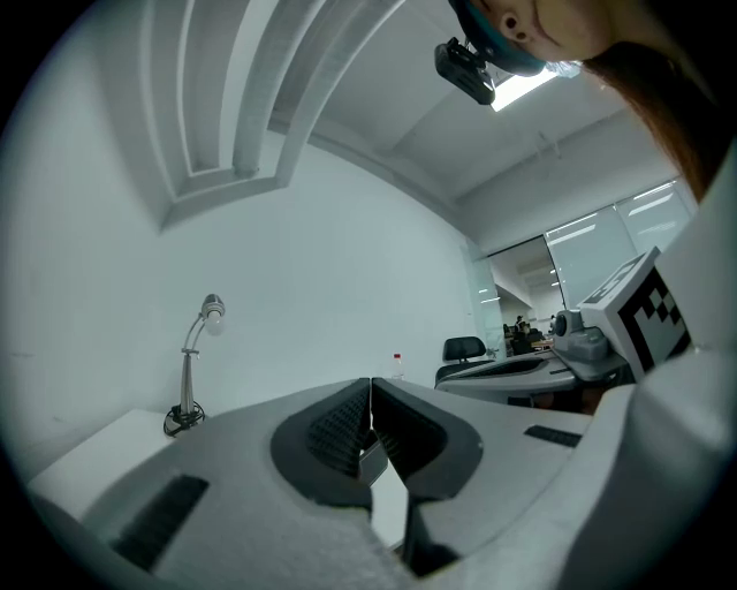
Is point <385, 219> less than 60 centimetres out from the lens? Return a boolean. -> False
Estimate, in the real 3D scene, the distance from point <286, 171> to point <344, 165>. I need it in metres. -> 0.607
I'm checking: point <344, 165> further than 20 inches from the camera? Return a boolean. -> True
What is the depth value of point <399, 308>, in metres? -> 1.085
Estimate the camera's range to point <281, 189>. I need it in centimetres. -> 81.8
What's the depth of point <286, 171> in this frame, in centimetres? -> 73.8
